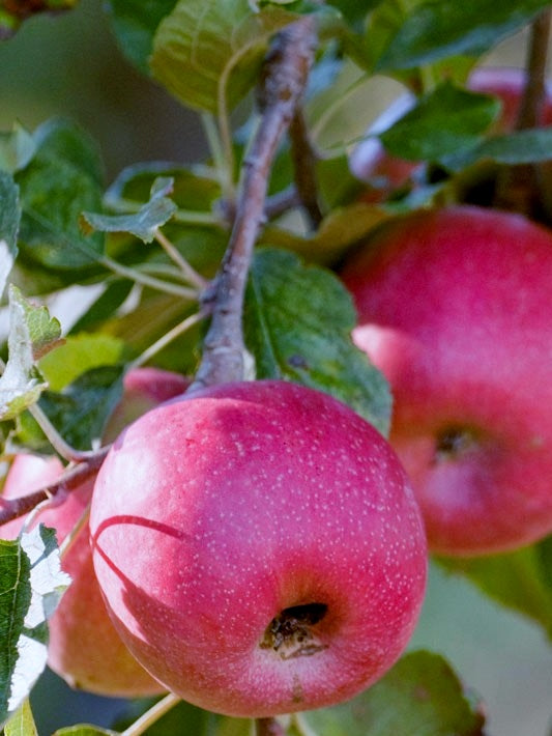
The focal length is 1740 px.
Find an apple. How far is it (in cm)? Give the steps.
Position in the image: (258, 548)
Edges: (137, 421), (382, 673)
Size in the image = √((382 - 137)² + (673 - 421)²) = 351 px
Actual size ≈ 7.1 cm
Distance from the camera = focal length · actual size / size in the image = 1740 · 7.1 / 351 = 35.2 cm
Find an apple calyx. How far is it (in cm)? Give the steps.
Position in the image: (295, 631)
Edges: (261, 648), (326, 609)
Size in the image = √((326 - 261)² + (648 - 609)²) = 76 px
Actual size ≈ 1.6 cm
Distance from the camera = focal length · actual size / size in the image = 1740 · 1.6 / 76 = 36.6 cm
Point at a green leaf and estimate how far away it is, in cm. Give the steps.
Position in the image: (311, 334)
Edges: (253, 263), (387, 429)
Size in the image = √((387 - 253)² + (429 - 263)²) = 213 px
Actual size ≈ 5.3 cm
Distance from the camera = focal length · actual size / size in the image = 1740 · 5.3 / 213 = 43.3 cm
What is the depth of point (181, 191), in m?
0.524
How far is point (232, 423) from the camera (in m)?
0.356
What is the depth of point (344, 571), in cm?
34.9
